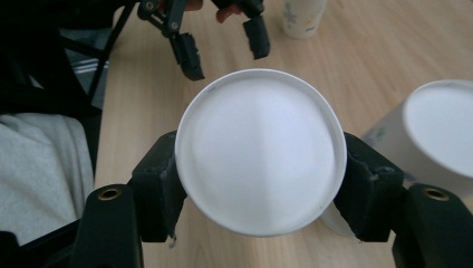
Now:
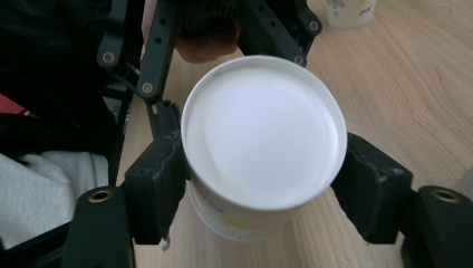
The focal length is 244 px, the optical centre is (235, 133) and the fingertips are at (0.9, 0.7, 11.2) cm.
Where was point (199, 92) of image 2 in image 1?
[191, 109]
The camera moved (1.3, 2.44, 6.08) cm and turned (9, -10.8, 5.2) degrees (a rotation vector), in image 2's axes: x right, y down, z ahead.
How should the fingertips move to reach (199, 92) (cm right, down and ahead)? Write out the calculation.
Same point in image 1: (191, 109)
Lens distortion: small
Corrected for the turn = (191, 109) rotated by (-9, 10.8, -5.2) degrees = (237, 149)
Parallax in y = 149 - 92 = 57 px
Pixels from centre = 149 - 133 = 16 px
Depth = (focal length * move down - pixels from centre * move ahead) / parallax = (244 * 2.44 - 16 * 6.08) / 57 = (595.36 - 97.28) / 57 = 498.08 / 57 = 8.7 cm
Right of the camera = (x - centre x) * depth / focal length = (199 - 235) * 8.7 / 244 = -1.3 cm
Down from the camera = (y - centre y) * depth / focal length = (92 - 133) * 8.7 / 244 = -1.5 cm
Offset = (right, down, depth) - fingertips = (-1.3, -1.5, 8.7) - (0.9, 0.7, 11.2) = (-2.2, -2.2, -2.5) cm
If I closed now, would that point be between the fingertips? no
